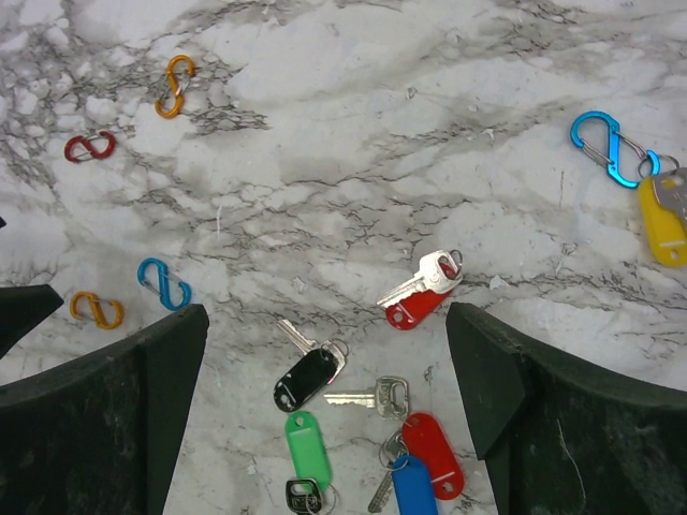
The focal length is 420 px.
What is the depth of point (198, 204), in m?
0.313
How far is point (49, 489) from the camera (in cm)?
6.9
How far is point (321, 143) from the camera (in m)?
0.289
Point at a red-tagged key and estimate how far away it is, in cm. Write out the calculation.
Pixel: (421, 302)
Edges: (389, 322), (460, 252)
Size in pixels = √((460 − 389)² + (322 − 252)²) = 100 px
Actual size ≈ 6.0 cm
Distance = focal length × actual size / size in pixels = 420 × 6.0 / 100 = 25.2 cm
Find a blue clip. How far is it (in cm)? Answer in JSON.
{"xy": [607, 148], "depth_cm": 23.4}
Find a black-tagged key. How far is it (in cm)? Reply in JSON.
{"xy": [306, 378], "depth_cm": 26.3}
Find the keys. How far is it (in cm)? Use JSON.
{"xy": [309, 444], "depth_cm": 25.9}
